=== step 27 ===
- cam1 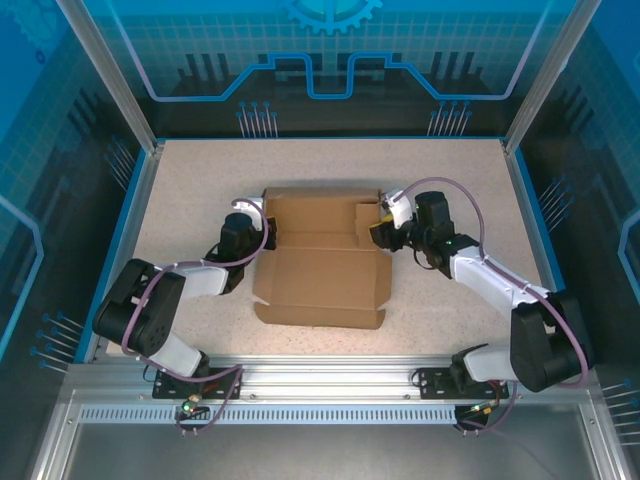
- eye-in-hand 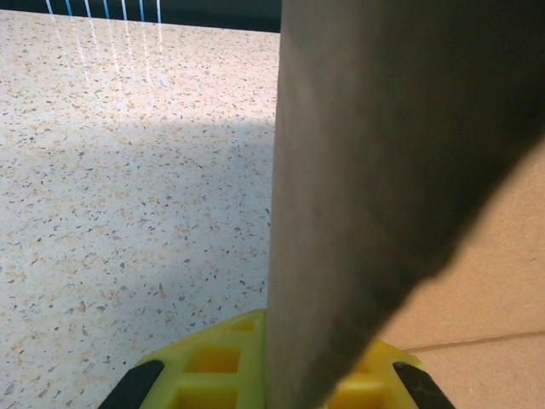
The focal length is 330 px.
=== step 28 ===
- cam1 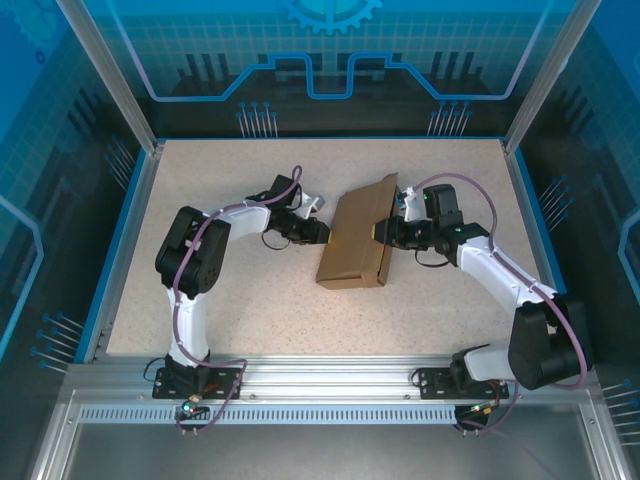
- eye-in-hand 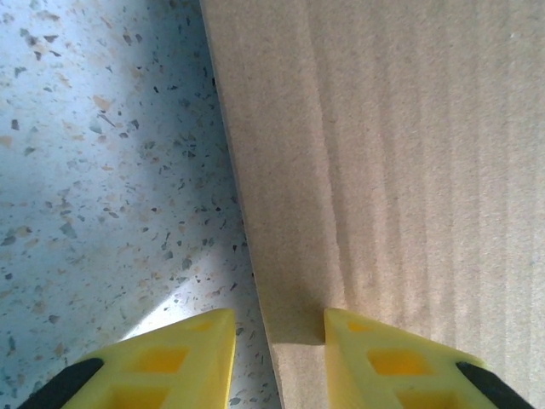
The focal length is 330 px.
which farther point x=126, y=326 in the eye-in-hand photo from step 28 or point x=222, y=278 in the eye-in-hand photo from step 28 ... Point x=222, y=278 in the eye-in-hand photo from step 28.
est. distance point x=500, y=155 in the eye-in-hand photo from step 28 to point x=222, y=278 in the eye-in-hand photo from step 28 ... 10.5 cm.
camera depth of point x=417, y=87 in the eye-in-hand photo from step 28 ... 10.0 cm.
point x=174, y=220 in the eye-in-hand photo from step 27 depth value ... 21.5 cm.
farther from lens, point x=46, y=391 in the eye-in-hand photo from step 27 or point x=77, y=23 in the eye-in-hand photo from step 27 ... Point x=77, y=23 in the eye-in-hand photo from step 27.
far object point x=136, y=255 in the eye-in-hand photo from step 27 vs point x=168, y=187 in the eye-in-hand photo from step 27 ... Point x=168, y=187 in the eye-in-hand photo from step 27.
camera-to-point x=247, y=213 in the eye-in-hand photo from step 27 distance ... 23.0 cm.
